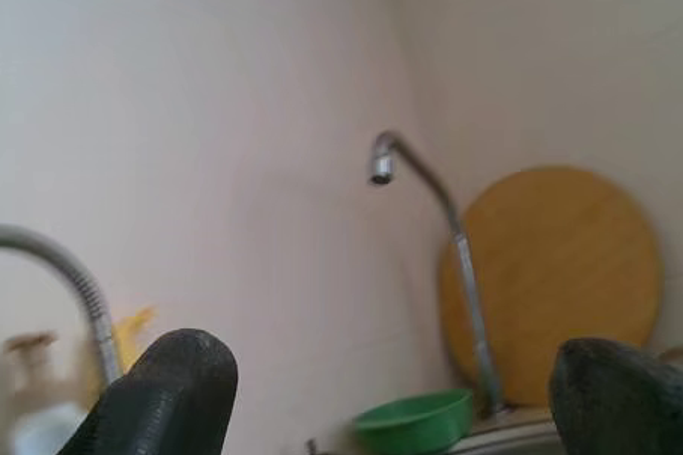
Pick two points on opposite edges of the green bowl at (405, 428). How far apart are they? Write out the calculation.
Physical size: about 12.7 cm
Edges: (359, 437), (471, 416)
Size in pixels = sqrt((471 - 359)^2 + (437 - 416)^2) = 114 px
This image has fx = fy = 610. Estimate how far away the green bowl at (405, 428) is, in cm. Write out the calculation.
Distance = focal length * physical size / size in pixels = 610 * 12.7 / 114 = 68.0 cm
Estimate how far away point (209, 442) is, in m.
0.09
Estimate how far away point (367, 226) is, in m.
0.81
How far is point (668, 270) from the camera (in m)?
0.69
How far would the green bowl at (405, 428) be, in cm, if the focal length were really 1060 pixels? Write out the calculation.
Distance = focal length * physical size / size in pixels = 1060 * 12.7 / 114 = 118.1 cm
